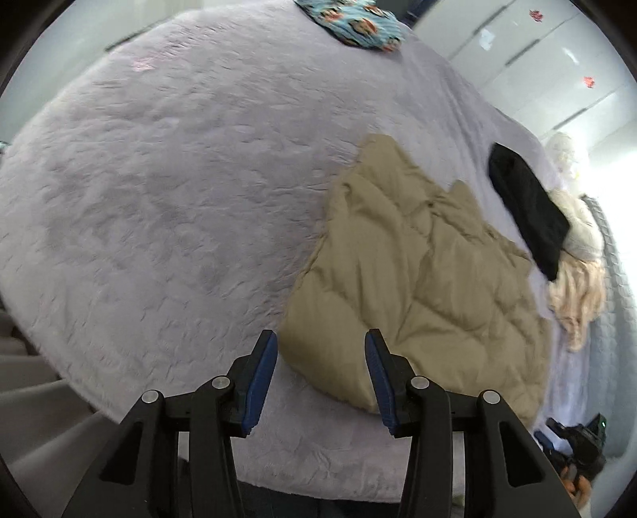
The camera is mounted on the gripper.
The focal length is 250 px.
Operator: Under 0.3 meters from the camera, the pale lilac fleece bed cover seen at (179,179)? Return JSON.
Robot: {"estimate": true}
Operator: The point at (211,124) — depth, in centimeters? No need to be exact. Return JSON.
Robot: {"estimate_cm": 23}
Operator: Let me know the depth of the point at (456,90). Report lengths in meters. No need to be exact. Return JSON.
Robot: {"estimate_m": 0.64}
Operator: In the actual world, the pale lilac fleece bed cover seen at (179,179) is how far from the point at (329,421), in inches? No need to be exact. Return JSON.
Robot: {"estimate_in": 11}
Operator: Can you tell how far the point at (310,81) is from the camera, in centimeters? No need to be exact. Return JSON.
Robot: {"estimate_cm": 32}
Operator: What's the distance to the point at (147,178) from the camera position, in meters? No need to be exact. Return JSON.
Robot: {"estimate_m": 0.18}
